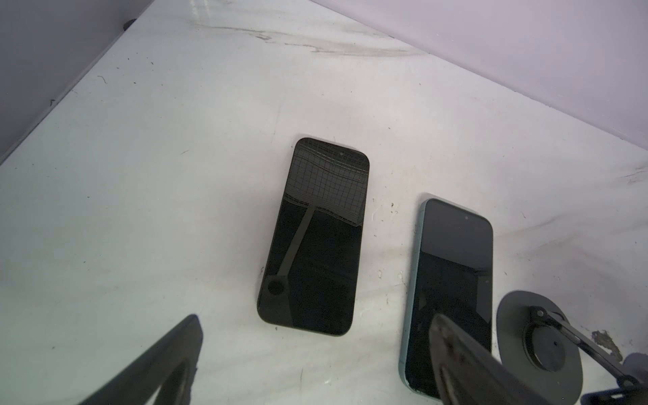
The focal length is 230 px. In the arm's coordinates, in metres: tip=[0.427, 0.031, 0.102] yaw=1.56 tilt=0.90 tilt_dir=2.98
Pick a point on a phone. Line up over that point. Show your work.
Phone: at (307, 294)
Where the gripper would land: (295, 322)
Error right in the picture ≈ 0.008 m
Error up in the picture ≈ 0.018 m
Picture right, in the arm's axes = (cos(yaw), sin(yaw)) = (cos(1.56), sin(1.56)) = (0.011, 1.000)
Picture up, in the arm's axes = (-sin(yaw), cos(yaw)) = (-1.000, 0.011)
Move = error right · picture right + error up · picture up = 0.008 · (0.011, 1.000) + 0.018 · (-1.000, 0.011) = (-0.018, 0.008) m
New position = tip + move = (0.427, 0.031) + (-0.018, 0.008) = (0.409, 0.039) m
Distance to move = √((-0.018)² + 0.008²) = 0.01970 m
Already lined up (within 0.02 m)? 0.01970 < 0.02, so yes
